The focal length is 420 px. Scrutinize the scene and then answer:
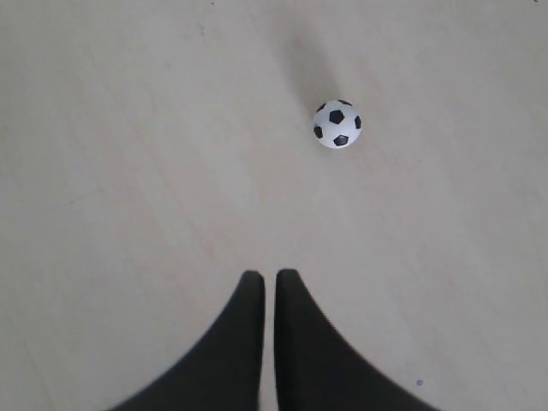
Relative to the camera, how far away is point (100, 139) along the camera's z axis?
0.341 metres

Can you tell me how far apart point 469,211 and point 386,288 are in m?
0.083

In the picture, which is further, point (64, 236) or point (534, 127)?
point (64, 236)

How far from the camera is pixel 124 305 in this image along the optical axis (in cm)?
32.9

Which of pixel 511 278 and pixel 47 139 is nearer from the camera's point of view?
pixel 511 278

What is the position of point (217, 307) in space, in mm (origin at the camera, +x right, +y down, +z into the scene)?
(-42, 92, 322)

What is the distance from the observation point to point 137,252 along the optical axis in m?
0.331

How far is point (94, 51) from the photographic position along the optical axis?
13.67 inches

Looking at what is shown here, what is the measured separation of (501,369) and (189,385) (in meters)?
0.312

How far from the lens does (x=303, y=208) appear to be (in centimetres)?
32.3

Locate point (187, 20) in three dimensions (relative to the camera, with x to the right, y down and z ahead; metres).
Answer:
(-0.068, -0.135, 0.343)

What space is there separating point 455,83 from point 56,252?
335 mm

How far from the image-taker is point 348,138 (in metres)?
0.297

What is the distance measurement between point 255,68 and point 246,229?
12.7 cm

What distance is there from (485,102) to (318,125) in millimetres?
130

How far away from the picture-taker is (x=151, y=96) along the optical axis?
340 millimetres

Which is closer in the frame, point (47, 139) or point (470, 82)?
point (470, 82)

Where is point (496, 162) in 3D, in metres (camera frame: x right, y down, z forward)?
(0.165, -0.019, 0.315)

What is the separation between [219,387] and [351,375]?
0.021 m

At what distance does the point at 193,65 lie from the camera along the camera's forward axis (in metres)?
0.340

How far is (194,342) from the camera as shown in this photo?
322 mm
